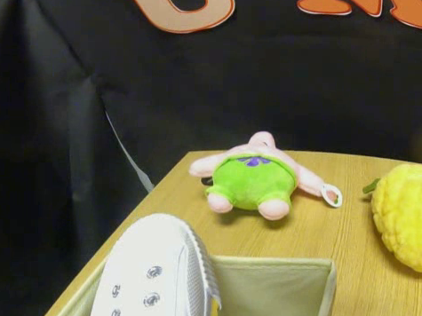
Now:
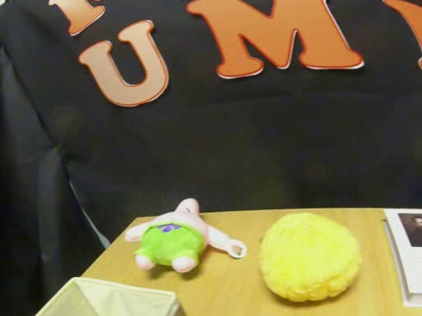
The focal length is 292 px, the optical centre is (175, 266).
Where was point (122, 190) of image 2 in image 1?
[166, 123]
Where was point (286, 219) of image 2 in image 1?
[404, 169]
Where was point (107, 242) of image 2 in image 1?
[149, 178]
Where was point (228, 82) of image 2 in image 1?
[309, 17]
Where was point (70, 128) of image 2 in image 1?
[107, 58]
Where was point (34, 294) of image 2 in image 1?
[64, 240]
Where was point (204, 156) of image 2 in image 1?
[276, 88]
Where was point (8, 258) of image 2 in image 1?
[33, 202]
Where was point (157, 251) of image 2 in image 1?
[239, 190]
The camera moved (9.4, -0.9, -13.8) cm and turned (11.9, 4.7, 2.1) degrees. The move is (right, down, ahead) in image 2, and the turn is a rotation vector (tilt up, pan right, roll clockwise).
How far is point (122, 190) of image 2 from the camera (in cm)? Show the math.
Same point in image 1: (166, 123)
Lens distortion: too large to triangulate
Estimated depth: about 103.8 cm
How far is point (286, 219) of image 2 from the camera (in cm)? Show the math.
Same point in image 1: (404, 169)
Lens distortion: too large to triangulate
Estimated depth: about 47.8 cm
